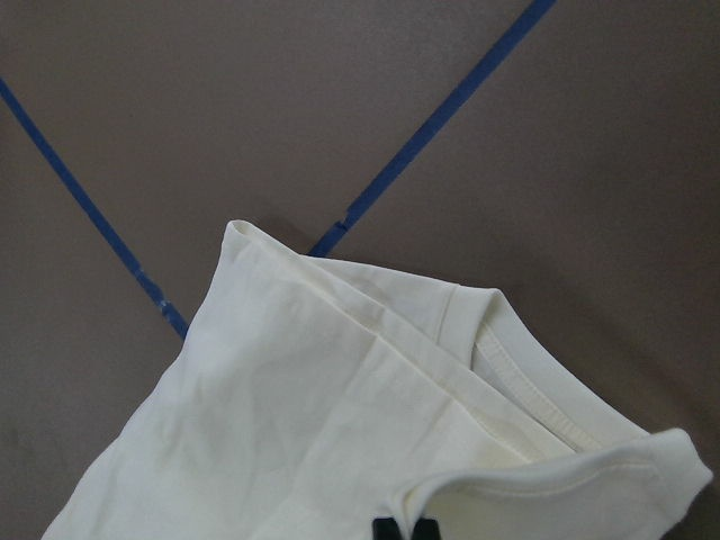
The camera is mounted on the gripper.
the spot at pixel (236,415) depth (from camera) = 33.2 centimetres
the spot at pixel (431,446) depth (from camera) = 28.6 centimetres
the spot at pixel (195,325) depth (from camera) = 34.9 centimetres
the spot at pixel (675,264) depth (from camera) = 25.2 centimetres
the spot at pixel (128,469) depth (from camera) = 35.8 centimetres
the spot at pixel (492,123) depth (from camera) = 29.0 centimetres
